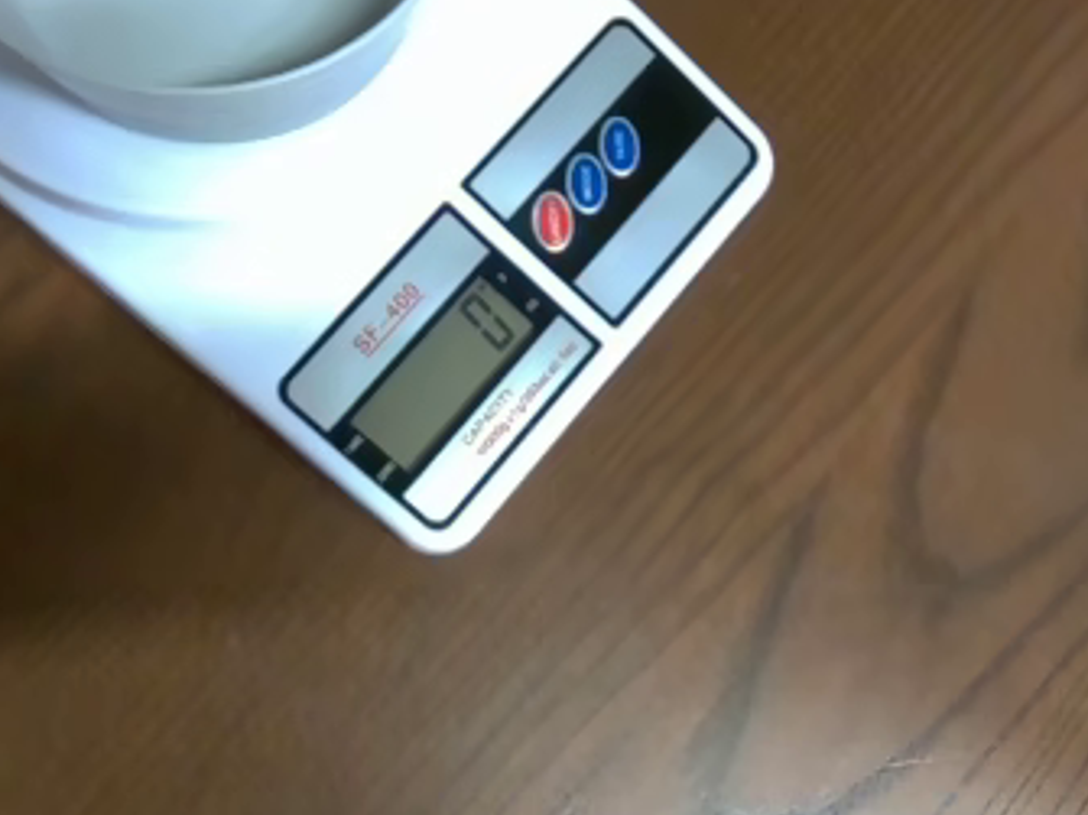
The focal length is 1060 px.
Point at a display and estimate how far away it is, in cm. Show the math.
Pixel: (459, 355)
Endpoints: (380, 445), (509, 300)
Size in pixels = √((509 − 380)² + (445 − 300)²) = 194 px
Real size ≈ 5.1 cm
Distance from the camera = focal length × real size ÷ size in pixels = 1060 × 5.1 ÷ 194 = 27.9 cm
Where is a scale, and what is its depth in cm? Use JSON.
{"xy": [407, 267], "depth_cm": 27.1}
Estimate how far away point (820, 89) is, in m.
0.317
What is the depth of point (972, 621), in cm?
30.5
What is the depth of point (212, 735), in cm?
27.2
